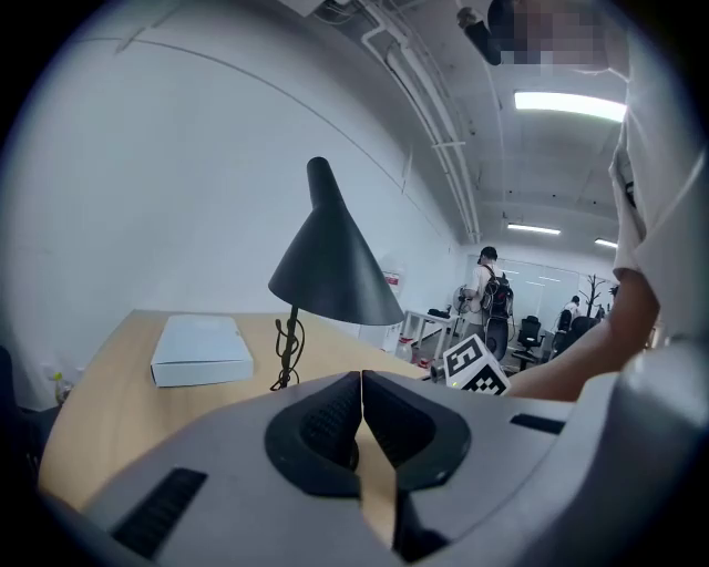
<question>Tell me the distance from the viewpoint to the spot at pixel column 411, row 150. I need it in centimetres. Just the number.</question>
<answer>176.9</answer>
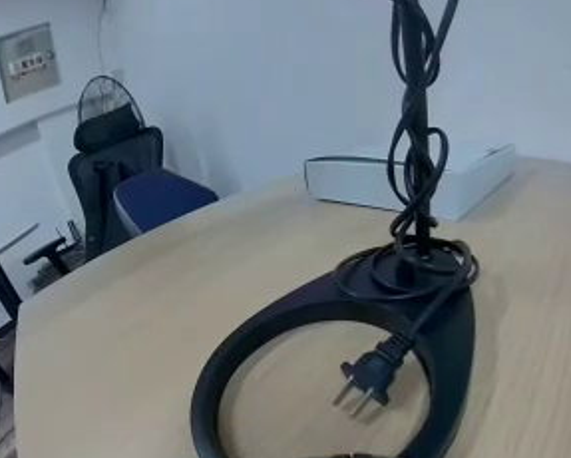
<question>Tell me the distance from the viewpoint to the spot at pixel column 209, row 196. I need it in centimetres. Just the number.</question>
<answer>121.1</answer>
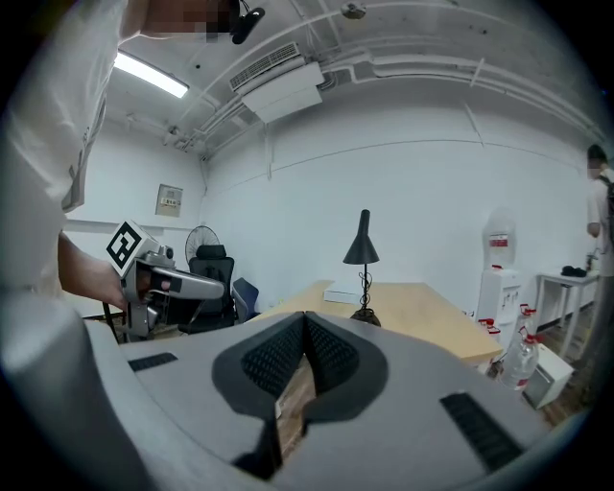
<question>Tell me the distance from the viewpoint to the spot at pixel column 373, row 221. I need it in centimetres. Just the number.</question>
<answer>128.3</answer>
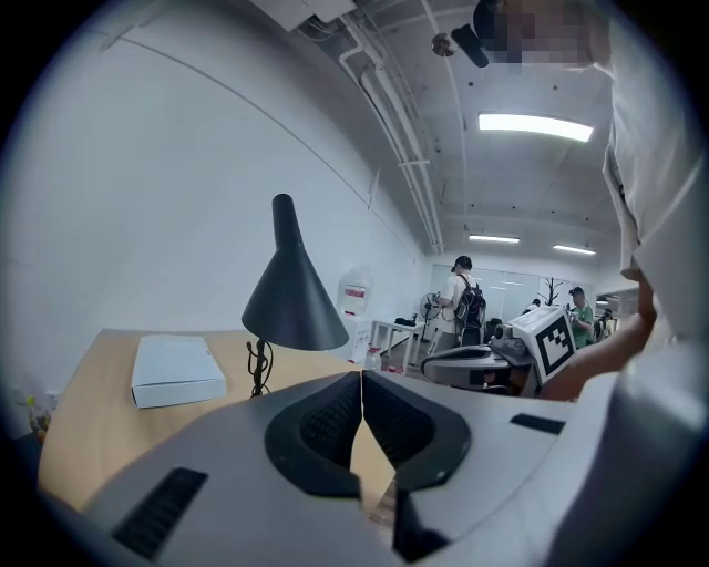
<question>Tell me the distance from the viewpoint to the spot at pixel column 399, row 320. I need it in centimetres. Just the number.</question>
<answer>227.5</answer>
